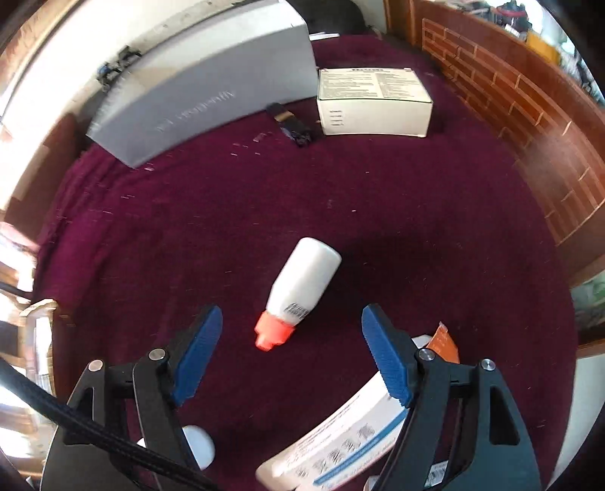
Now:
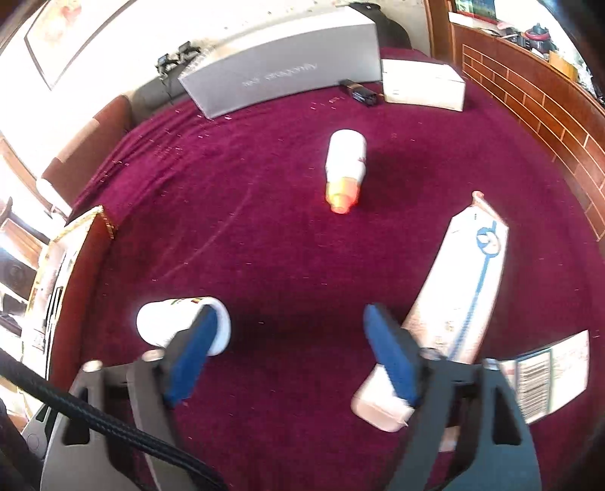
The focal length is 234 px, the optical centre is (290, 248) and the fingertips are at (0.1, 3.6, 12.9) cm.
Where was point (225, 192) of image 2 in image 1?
[154, 287]
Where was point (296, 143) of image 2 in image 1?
[216, 219]
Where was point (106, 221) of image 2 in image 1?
[61, 315]
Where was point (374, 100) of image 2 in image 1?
[308, 138]
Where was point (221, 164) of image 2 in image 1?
[145, 248]
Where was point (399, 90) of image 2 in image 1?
[340, 121]
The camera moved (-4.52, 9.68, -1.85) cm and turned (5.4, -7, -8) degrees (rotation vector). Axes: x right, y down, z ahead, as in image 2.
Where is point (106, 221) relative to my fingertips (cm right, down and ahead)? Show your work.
In image 1: (61, 315)
Lens distortion: too large to triangulate
Depth ≈ 22.9 cm
Right of the camera ≈ -23.6 cm
Down from the camera ≈ -3.5 cm
Offset = (right, down, depth) − fingertips = (-23.6, -3.5, 22.9) − (0.1, 3.6, 12.9) = (-23.7, -7.1, 10.0) cm
Between the fingers? no
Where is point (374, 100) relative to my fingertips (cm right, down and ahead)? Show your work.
In image 1: (308, 138)
Lens distortion: too large to triangulate
Depth ≈ 22.6 cm
Right of the camera ≈ 10.1 cm
Down from the camera ≈ -17.8 cm
Offset = (right, down, depth) − fingertips = (10.1, -17.8, 22.6) − (0.1, 3.6, 12.9) = (10.0, -21.4, 9.7) cm
Between the fingers? no
